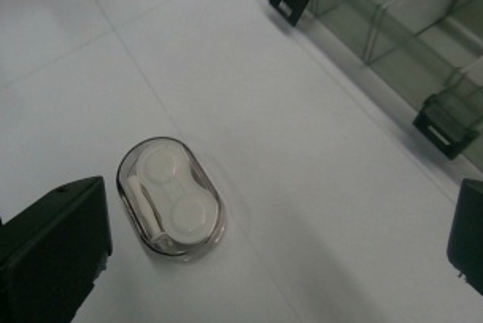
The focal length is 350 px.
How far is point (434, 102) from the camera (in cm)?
15.4
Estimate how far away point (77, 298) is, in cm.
7.5
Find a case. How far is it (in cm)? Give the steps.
Location: (170, 198)
Endpoints: (132, 221), (207, 176)
Apparent span = sqrt((207 - 132)^2 + (221 - 176)^2) = 87 px
Physical span ≈ 4.2 cm
Distance = focal length * physical span / apparent span = 350 * 4.2 / 87 = 16.9 cm
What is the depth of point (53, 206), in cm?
7.3
